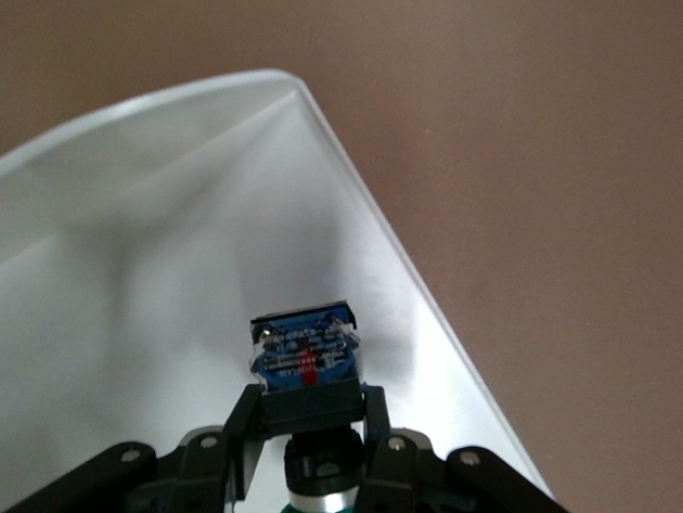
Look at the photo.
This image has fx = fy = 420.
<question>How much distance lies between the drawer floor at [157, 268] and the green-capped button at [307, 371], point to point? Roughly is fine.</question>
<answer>5 inches</answer>
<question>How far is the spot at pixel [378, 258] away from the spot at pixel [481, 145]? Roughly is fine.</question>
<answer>4 inches</answer>
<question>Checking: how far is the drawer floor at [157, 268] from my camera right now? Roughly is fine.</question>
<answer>9 inches</answer>
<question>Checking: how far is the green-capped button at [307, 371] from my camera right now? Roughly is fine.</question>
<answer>6 inches</answer>
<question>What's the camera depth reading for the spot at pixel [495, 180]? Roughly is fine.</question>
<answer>10 inches</answer>
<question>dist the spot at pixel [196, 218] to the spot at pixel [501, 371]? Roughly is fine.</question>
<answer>8 inches</answer>
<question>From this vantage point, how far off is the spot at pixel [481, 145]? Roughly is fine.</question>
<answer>10 inches</answer>
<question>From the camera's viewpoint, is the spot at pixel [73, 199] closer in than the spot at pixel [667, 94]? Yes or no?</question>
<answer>yes</answer>
